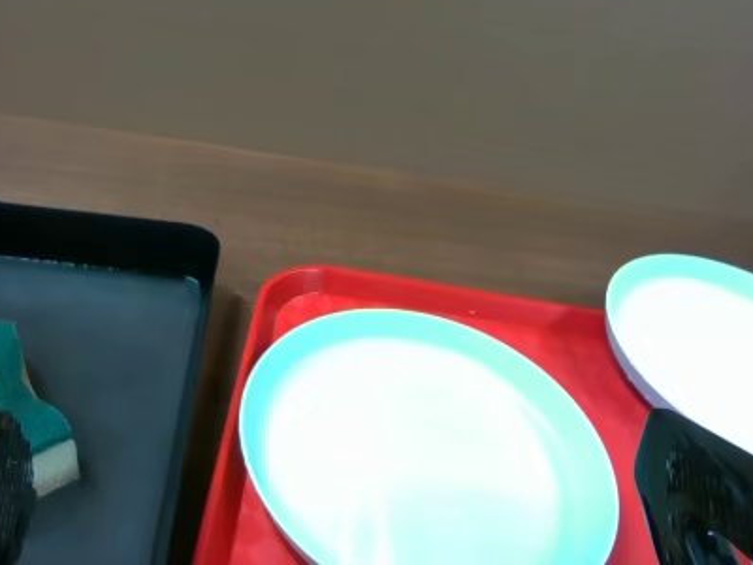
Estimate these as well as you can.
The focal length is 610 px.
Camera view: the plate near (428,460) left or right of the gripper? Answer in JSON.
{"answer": "right"}
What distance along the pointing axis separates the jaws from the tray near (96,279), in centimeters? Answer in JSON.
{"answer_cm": 26.1}
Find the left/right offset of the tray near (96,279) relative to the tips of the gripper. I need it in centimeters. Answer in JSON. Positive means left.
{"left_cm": 15.0}
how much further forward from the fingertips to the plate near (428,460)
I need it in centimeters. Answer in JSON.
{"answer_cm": 15.3}
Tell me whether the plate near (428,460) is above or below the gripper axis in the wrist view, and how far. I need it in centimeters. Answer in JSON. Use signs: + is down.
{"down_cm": 16.8}
